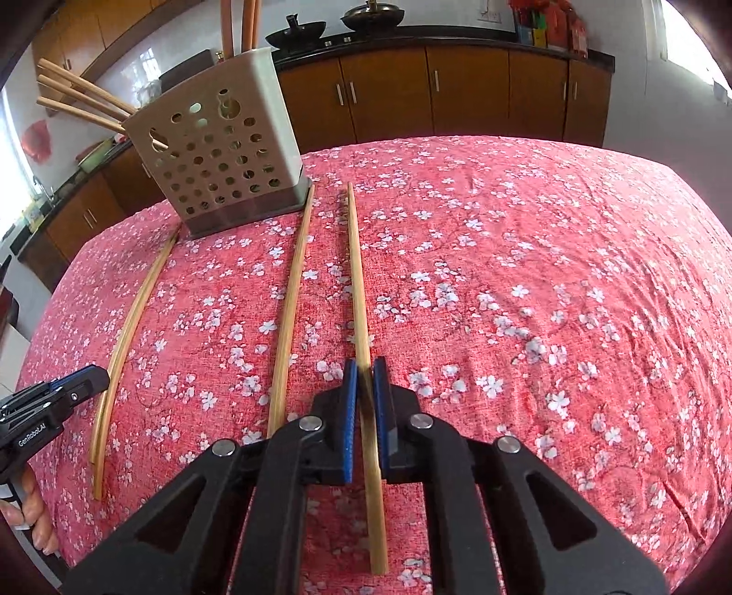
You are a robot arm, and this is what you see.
Query: In the actual world, the spot at pixel (140, 386) is how far from the spot at pixel (171, 199)? Tell me briefly.
Result: Somewhere around 169 millimetres.
Query: Of the two, the spot at pixel (223, 342) and the spot at pixel (171, 199), which is closest to the camera? Tell me briefly.
Result: Going with the spot at pixel (223, 342).
Query: Determine whether the spot at pixel (593, 288) is positioned farther from the camera than the spot at pixel (472, 449).
Result: Yes
Query: From the camera, how far is the spot at pixel (140, 386)? Tell me briefly.
Result: 145 millimetres or so.
